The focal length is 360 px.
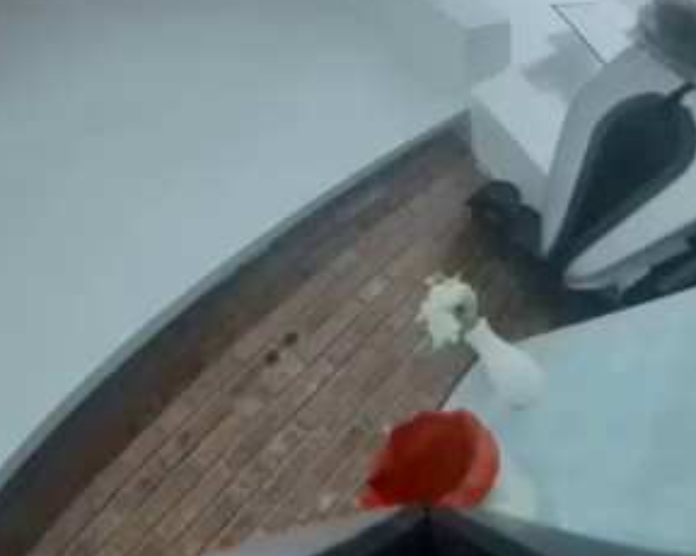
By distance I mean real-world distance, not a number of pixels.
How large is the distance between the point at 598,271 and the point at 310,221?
0.99m

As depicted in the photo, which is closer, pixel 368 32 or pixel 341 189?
pixel 341 189

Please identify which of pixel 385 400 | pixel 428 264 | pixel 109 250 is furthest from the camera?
pixel 428 264

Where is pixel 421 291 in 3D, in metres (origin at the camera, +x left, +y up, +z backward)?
(-0.230, -0.040, -1.127)

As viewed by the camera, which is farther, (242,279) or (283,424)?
(242,279)

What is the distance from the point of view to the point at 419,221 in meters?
1.22

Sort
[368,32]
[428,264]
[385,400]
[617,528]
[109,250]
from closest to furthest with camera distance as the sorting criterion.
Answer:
[617,528] → [109,250] → [385,400] → [428,264] → [368,32]

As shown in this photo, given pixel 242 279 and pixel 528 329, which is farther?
pixel 528 329

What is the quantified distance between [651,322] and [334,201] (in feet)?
2.97

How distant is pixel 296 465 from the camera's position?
84.0cm

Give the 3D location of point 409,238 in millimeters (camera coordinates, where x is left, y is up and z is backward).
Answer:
(-199, 133, -1183)

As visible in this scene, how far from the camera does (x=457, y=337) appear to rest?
0.65 meters

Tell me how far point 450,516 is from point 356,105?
1208 millimetres

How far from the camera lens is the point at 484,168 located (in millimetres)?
1423

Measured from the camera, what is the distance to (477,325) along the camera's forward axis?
674mm

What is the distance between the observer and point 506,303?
1.22 metres

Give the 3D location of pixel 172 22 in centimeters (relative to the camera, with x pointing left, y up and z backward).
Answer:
(56.8, 81.3, -103.1)

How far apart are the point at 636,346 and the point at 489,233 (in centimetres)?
82.9

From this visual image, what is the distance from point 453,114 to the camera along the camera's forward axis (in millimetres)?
1262

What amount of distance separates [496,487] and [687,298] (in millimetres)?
545

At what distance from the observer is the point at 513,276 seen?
1.27 meters

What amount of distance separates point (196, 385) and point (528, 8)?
2.62 meters

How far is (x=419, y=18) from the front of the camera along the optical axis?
4.012 feet
